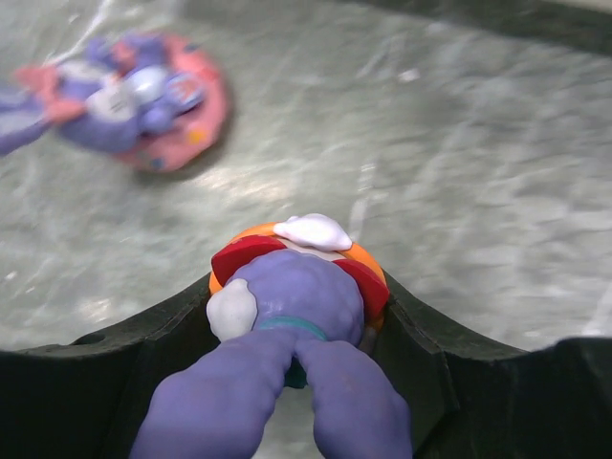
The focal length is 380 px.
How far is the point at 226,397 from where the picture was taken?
6.4cm

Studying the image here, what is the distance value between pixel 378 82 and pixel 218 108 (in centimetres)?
7.8

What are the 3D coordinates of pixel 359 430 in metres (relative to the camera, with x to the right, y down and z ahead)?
(0.008, 0.035, 0.065)

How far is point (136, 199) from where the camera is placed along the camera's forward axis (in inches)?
6.91

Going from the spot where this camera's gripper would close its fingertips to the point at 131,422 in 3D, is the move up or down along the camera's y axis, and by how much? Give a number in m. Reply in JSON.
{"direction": "down", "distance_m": 0.016}

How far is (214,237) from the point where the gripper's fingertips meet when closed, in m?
0.050

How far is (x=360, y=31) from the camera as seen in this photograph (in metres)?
0.184

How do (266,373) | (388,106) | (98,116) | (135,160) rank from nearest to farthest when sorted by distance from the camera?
(266,373) → (98,116) → (135,160) → (388,106)

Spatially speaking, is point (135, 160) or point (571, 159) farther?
point (571, 159)

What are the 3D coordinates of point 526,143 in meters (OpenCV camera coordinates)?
(0.104, -0.041, 0.182)

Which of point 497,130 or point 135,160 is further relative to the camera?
point 497,130

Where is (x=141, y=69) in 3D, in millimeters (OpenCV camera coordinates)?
(-71, -65, 154)

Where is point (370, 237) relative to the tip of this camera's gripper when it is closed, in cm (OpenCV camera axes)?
(3.2, -1.4, 2.8)

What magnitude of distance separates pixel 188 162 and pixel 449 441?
0.511 ft

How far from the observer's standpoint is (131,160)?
16.0 cm

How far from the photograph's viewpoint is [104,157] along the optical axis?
0.176 meters

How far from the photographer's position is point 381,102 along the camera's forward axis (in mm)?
181

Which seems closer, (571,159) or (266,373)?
(266,373)

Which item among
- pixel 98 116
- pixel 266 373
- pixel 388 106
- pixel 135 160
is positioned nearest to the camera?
pixel 266 373

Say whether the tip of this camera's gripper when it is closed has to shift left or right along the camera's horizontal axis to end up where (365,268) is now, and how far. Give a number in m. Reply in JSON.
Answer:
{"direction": "right", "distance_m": 0.020}

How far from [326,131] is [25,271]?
15.5 centimetres

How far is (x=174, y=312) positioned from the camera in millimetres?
94

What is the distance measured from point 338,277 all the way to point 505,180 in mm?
123

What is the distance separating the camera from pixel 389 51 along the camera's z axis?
183 millimetres

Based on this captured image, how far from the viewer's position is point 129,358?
66mm

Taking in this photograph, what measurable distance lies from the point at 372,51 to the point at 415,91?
29 millimetres
